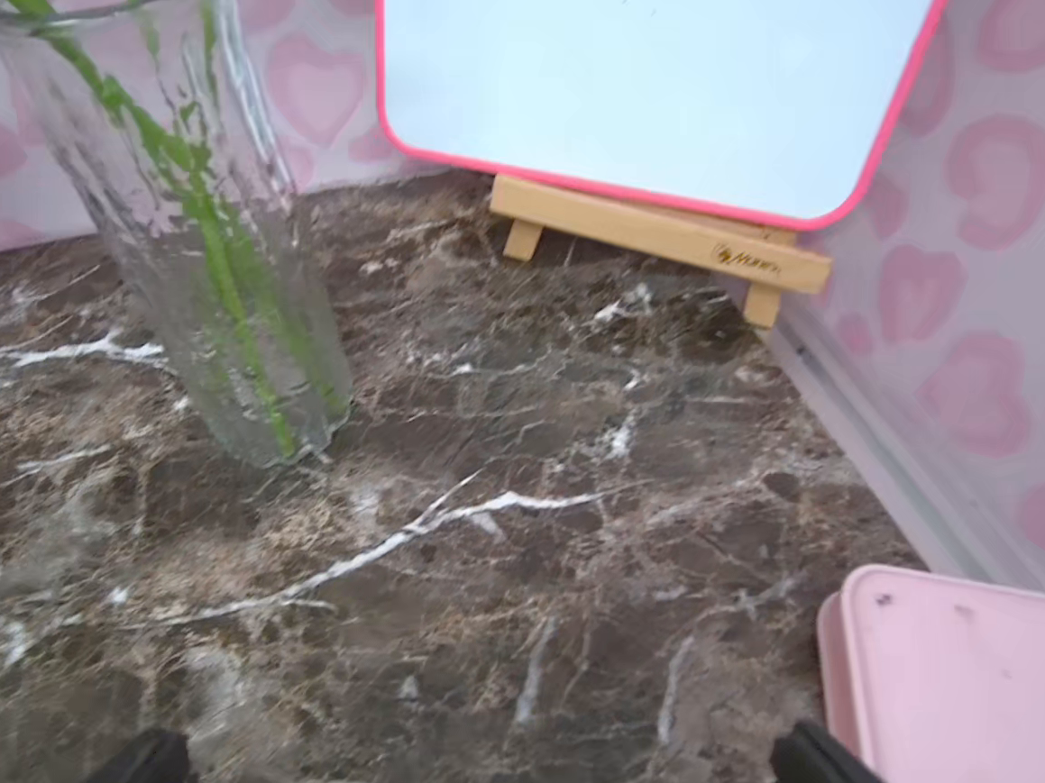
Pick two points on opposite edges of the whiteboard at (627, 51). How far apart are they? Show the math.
True span ≈ 27.9 cm
Opposite edges: (379, 51), (919, 51)
Span in pixels = 919 - 379 = 540 px
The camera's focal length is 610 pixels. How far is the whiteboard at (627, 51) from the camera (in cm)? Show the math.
Distance = focal length * true span / span in pixels = 610 * 27.9 / 540 = 31.5 cm
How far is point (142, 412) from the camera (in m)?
0.34
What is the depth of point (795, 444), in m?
0.31
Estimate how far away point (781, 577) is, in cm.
26.5
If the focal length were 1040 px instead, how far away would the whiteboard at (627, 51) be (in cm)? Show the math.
Distance = focal length * true span / span in pixels = 1040 * 27.9 / 540 = 53.7 cm
